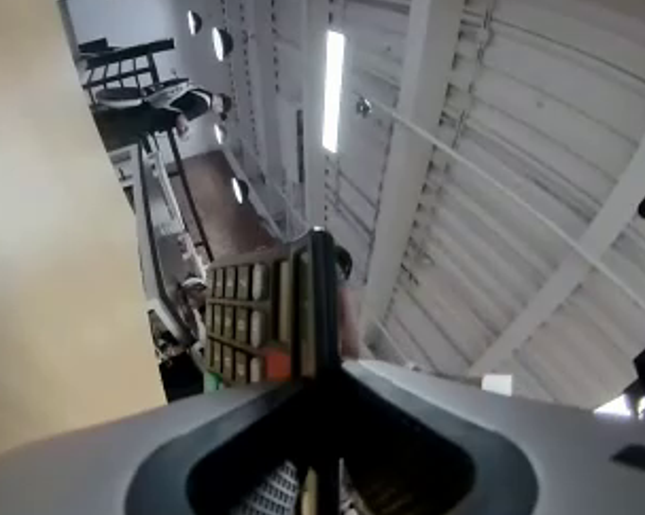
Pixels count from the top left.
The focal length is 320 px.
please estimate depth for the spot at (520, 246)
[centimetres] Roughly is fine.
230 centimetres
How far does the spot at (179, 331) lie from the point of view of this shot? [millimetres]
1144 millimetres
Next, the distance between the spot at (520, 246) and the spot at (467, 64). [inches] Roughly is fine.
57 inches
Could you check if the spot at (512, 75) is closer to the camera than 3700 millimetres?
Yes
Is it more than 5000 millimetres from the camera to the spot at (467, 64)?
No
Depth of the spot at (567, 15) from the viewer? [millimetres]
1210 millimetres
